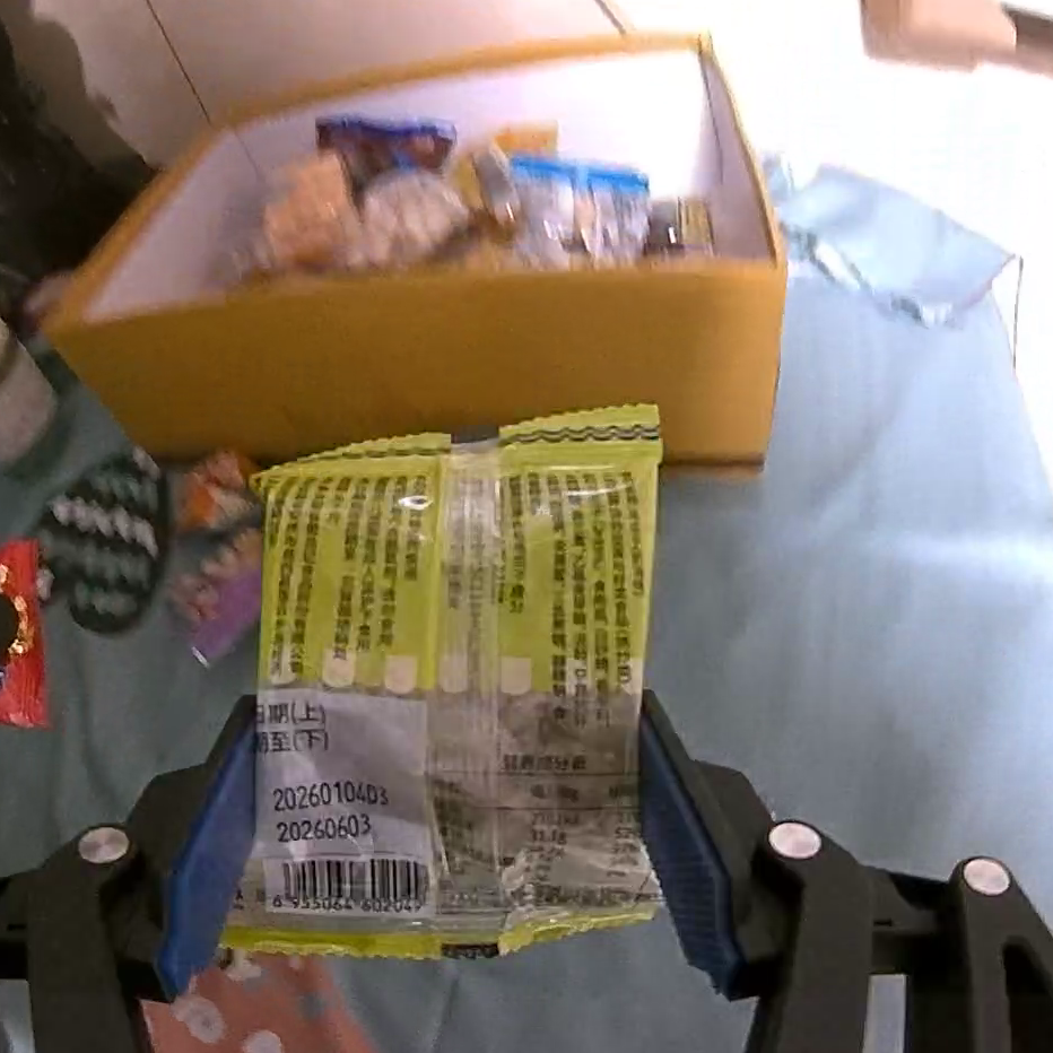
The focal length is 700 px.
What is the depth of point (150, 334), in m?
0.275
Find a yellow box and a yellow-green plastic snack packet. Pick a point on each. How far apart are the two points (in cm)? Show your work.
Yellow box: at (199, 360), depth ≈ 28.7 cm
Yellow-green plastic snack packet: at (457, 600), depth ≈ 10.6 cm
Offset in the image plane ≈ 14.1 cm
Depth offset = 28.7 - 10.6 = 18.1 cm
Straight-line distance = √(offset in the image plane² + depth offset²) = √(14.1² + 18.1²) = 22.9 cm
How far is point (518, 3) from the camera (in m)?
0.343
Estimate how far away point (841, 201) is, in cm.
33.9
